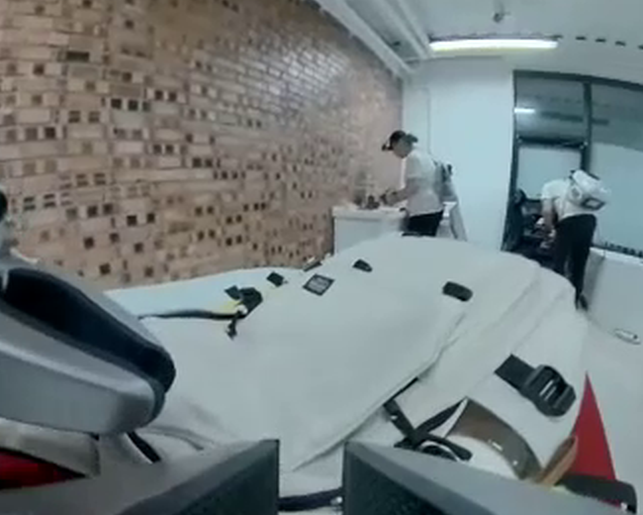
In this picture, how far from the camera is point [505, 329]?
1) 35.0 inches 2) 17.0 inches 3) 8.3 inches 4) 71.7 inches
3
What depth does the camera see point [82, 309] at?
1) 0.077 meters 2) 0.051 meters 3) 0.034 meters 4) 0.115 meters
4
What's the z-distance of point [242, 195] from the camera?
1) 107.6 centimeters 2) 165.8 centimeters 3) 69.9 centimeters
2
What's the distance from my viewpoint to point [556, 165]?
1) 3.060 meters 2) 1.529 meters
1
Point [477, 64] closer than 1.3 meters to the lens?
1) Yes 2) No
2
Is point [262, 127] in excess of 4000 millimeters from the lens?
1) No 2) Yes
1
